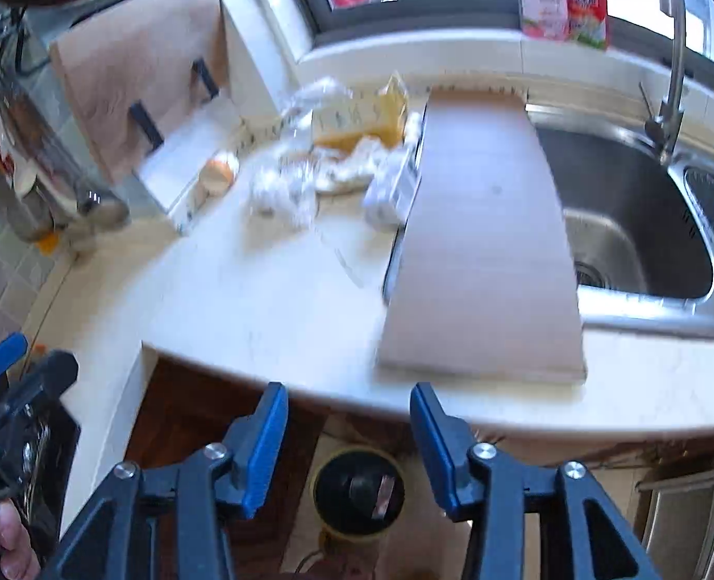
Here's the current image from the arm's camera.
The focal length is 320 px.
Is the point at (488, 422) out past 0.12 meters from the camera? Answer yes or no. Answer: yes
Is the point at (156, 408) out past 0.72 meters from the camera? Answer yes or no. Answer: no
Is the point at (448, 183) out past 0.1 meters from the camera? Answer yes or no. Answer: yes
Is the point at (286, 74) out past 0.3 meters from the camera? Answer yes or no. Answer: yes
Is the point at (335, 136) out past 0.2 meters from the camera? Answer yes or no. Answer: yes
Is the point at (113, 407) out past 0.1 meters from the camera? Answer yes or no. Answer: yes
